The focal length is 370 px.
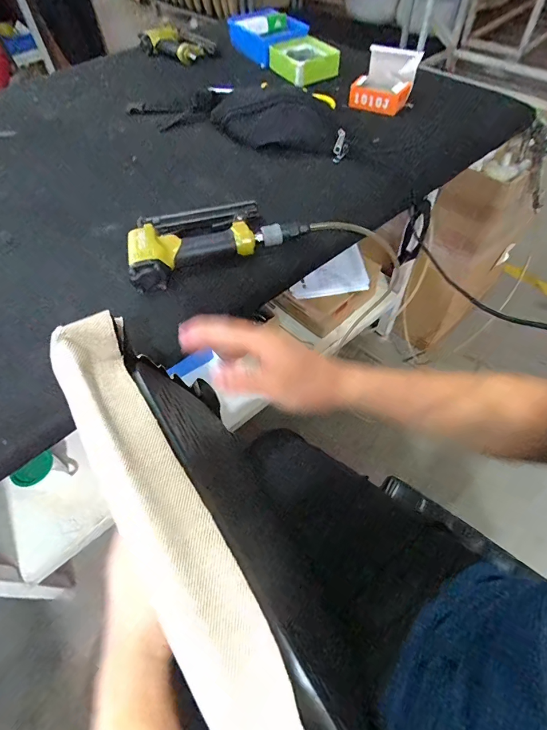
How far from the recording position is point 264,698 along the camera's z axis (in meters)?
0.215

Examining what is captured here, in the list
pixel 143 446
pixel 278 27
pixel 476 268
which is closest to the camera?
pixel 143 446

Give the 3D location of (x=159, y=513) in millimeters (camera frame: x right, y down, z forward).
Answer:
(-69, 89, 225)

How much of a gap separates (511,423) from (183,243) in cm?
44.7

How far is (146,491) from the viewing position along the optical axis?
9.07 inches

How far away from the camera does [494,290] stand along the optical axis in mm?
1303

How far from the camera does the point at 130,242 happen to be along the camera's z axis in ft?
1.674

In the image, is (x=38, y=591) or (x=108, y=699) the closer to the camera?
(x=108, y=699)

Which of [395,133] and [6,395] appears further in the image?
[395,133]

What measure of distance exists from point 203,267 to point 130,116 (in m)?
0.535

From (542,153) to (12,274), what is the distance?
106.1 centimetres

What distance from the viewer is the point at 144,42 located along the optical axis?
0.978 metres

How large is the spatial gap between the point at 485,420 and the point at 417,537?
23.1 centimetres

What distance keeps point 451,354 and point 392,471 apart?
46.5cm

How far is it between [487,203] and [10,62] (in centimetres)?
233.0

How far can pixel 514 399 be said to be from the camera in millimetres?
356

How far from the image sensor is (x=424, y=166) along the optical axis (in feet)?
3.286

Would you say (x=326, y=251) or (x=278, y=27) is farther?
(x=278, y=27)

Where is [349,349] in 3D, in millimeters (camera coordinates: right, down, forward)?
(262, -52, 1289)

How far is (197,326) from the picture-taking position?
14.88 inches

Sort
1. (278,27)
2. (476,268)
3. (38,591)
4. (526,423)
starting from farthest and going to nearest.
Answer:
(476,268) → (278,27) → (38,591) → (526,423)

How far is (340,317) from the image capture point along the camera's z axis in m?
1.074

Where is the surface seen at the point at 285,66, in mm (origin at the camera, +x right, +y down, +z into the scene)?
(29, -698, 874)
